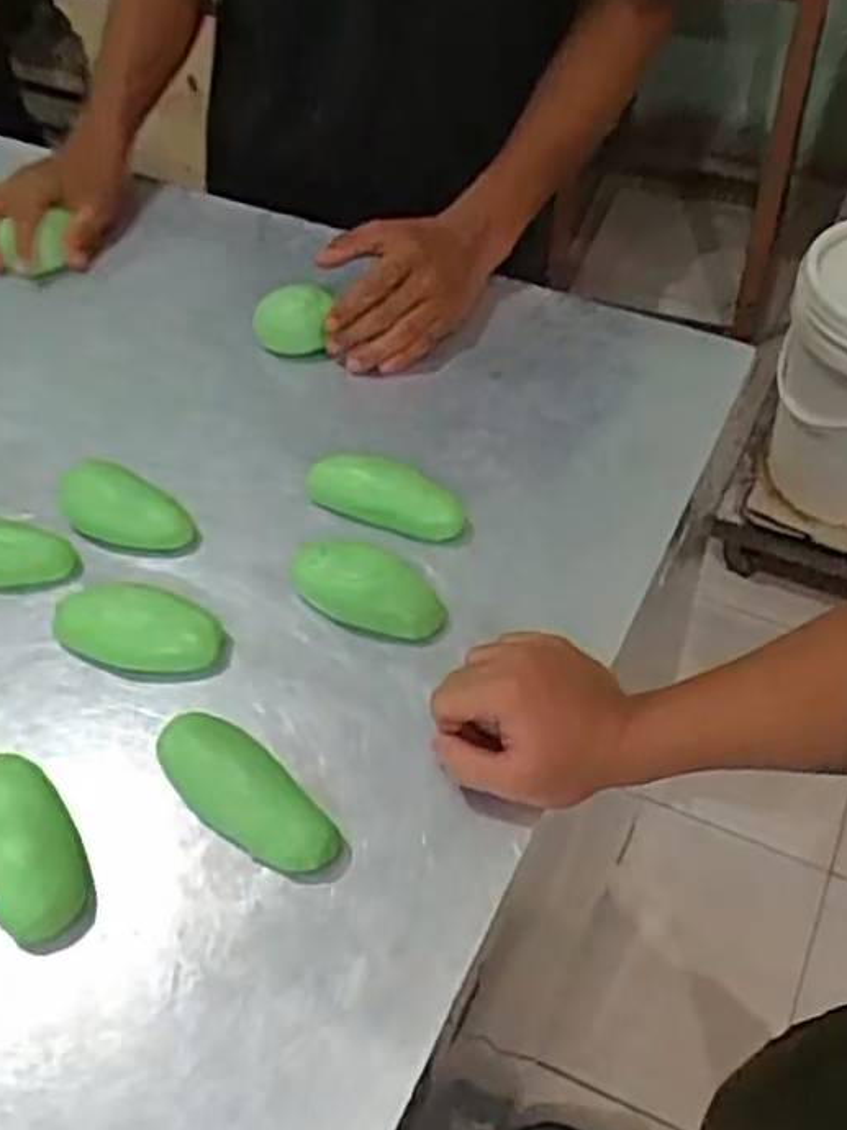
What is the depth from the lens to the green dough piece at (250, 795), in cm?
54.3
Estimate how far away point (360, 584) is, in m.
0.613
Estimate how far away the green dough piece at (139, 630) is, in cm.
61.8
